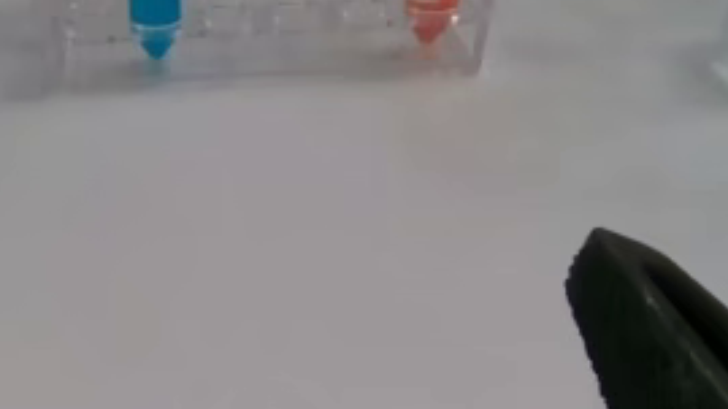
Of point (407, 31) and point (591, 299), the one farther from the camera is point (407, 31).
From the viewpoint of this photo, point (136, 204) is 381 millimetres away.
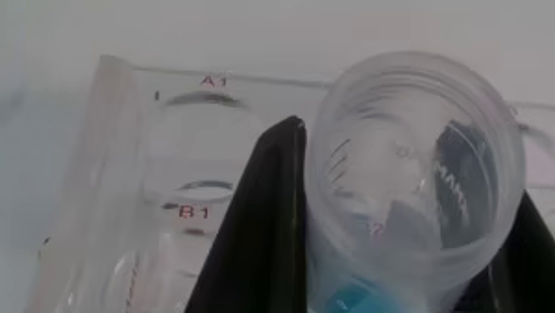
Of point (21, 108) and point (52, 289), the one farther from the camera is point (21, 108).
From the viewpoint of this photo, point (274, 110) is 226 millimetres away.
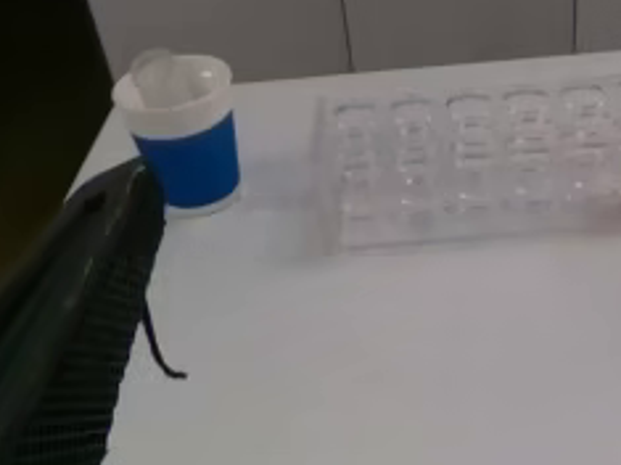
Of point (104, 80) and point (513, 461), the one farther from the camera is point (104, 80).
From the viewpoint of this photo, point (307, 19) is 1440 millimetres away.
